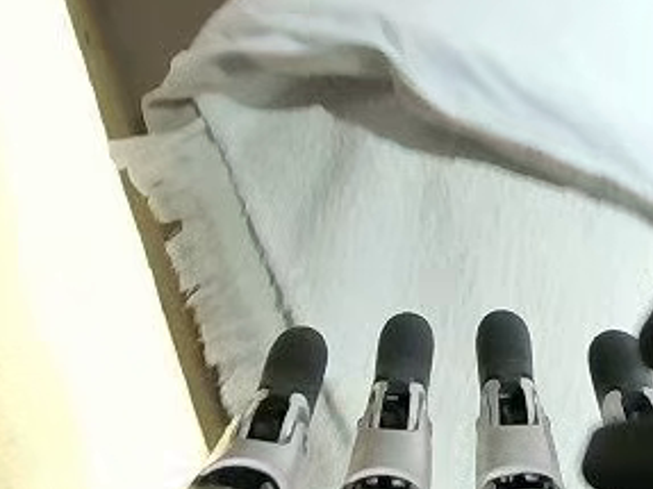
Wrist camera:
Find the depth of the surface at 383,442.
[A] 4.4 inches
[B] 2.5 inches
A
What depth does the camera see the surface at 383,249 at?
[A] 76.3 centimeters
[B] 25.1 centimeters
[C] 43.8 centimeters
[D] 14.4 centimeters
C
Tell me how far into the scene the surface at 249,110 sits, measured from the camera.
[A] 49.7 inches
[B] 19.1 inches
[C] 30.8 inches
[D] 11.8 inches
B
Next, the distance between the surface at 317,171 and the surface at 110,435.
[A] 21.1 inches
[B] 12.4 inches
B
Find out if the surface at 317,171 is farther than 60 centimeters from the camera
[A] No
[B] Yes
A
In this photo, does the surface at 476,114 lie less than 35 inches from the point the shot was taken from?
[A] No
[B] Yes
B
